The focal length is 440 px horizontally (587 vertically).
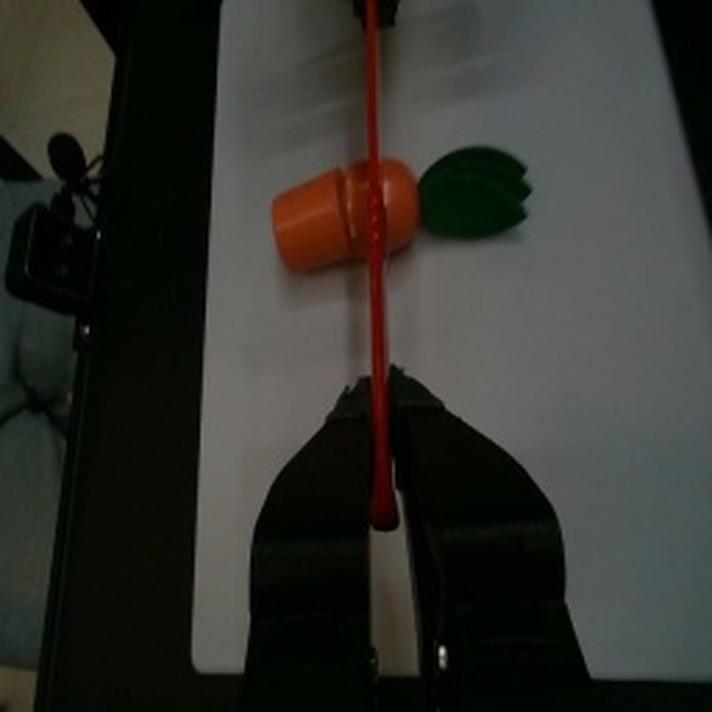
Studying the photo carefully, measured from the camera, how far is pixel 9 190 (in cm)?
63.9

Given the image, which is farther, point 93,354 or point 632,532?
point 93,354

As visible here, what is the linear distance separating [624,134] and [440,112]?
0.294 feet

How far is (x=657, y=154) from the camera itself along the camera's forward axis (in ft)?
0.659

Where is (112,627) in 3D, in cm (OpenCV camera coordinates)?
(-12.3, 10.3, 21.7)

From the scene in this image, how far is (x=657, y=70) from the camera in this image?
0.688ft

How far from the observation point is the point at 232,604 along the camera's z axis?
0.202 meters

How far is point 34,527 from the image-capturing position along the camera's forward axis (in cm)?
57.4

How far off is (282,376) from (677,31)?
0.763 ft

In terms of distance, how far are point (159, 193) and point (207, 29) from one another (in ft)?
0.324

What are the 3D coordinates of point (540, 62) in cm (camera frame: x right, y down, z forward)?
(9.6, -11.4, 22.7)

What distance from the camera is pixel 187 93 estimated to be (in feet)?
0.957

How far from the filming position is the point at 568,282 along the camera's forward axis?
0.650 feet

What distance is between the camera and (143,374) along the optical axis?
247 millimetres

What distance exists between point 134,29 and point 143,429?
0.234m

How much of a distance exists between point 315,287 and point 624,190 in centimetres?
15.2

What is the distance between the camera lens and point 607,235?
198 millimetres

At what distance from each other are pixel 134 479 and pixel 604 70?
290mm

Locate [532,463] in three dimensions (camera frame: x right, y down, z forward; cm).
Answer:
(7.4, 3.5, 18.5)
